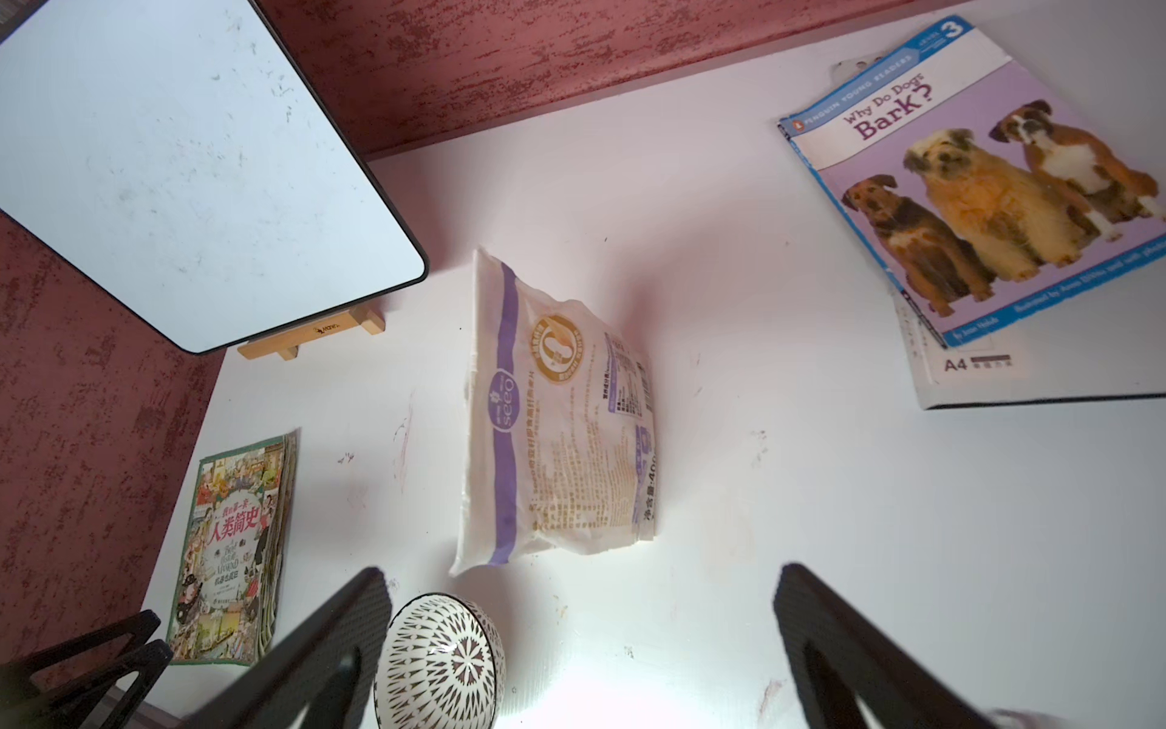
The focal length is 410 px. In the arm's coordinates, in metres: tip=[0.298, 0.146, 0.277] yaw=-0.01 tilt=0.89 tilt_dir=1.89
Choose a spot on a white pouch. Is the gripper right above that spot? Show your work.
White pouch: pixel (560, 469)
Spot straight below the gripper: (701, 544)
Offset right in the image ~ -0.061 m
Offset up in the image ~ 0.041 m
Image right, in the arm's axes = (cos(yaw), sin(yaw)) = (cos(-0.01), sin(-0.01)) = (1.000, -0.010)
Image up, in the arm's axes = (-sin(yaw), cos(yaw)) = (0.010, 1.000)
Move = offset right * image right + offset up * image up = -0.061 * (1.000, -0.010) + 0.041 * (0.010, 1.000) = (-0.061, 0.042) m
Target = tip + move = (0.298, 0.146) + (-0.061, 0.042) = (0.237, 0.188) m
Length of the move = sqrt((-0.061)**2 + 0.042**2) = 0.074 m
Lined up (within 0.02 m)? 0.074 >= 0.02, so no
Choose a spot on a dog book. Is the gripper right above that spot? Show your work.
Dog book: pixel (985, 193)
Spot straight below the gripper: (701, 544)
Offset right in the image ~ 0.228 m
Offset up in the image ~ 0.227 m
Image right, in the arm's axes = (cos(yaw), sin(yaw)) = (cos(-0.01), sin(-0.01)) = (1.000, -0.010)
Image up, in the arm's axes = (-sin(yaw), cos(yaw)) = (0.010, 1.000)
Move = offset right * image right + offset up * image up = 0.228 * (1.000, -0.010) + 0.227 * (0.010, 1.000) = (0.230, 0.225) m
Target = tip + move = (0.298, 0.146) + (0.230, 0.225) = (0.528, 0.371) m
Length of the move = sqrt(0.230**2 + 0.225**2) = 0.322 m
Lined up (within 0.02 m)? 0.322 >= 0.02, so no
